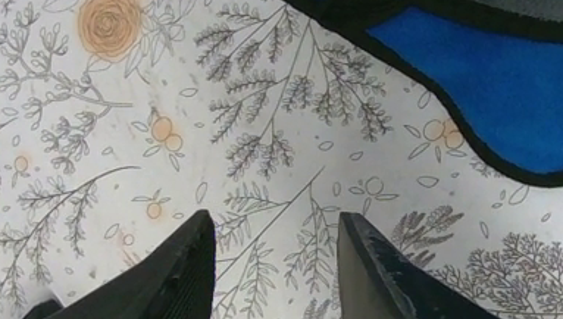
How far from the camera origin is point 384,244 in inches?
4.69

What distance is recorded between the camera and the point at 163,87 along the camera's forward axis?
324mm

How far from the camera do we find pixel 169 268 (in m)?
0.105

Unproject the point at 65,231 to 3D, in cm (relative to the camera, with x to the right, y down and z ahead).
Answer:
(-11.8, 3.9, 34.8)

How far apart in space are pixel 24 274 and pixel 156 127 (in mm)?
120

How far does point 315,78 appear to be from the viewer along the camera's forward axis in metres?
0.297

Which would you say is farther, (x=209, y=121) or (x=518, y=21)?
(x=209, y=121)

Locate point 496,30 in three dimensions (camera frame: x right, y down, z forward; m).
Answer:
(0.082, -0.050, 0.243)

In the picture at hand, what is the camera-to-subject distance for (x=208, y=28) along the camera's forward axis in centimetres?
31.4

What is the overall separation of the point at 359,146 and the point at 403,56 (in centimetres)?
4.6

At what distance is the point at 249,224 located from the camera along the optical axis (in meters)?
0.311

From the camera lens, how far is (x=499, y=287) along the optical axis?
27.2 cm

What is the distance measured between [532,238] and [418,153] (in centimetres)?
6.0

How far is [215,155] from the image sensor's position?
1.035ft

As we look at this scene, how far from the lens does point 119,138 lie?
1.096 feet

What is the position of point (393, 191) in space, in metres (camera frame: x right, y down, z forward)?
(0.050, 0.014, 0.286)

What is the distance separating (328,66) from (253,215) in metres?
0.080

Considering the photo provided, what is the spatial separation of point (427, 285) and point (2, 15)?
0.332 metres

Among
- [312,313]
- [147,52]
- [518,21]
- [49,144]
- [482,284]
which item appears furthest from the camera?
[49,144]

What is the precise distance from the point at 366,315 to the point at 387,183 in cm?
18.9

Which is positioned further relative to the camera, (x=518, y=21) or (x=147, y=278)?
(x=518, y=21)

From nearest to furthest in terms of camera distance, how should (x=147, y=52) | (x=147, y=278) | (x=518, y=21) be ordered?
(x=147, y=278), (x=518, y=21), (x=147, y=52)

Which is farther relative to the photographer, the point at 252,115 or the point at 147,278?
the point at 252,115
